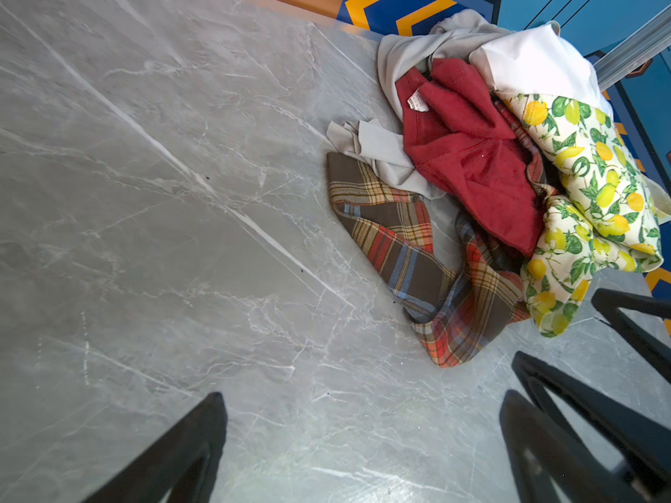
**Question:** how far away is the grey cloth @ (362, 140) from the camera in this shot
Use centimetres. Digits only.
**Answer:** 27.3

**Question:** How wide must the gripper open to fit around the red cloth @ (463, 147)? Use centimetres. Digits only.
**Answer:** 10.7

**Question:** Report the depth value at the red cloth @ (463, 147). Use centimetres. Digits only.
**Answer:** 30.9

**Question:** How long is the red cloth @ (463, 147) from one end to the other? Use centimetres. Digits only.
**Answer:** 24.4

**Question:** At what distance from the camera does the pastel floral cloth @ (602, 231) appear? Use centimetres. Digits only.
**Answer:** 32.1

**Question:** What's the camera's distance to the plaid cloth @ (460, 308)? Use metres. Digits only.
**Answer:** 0.307

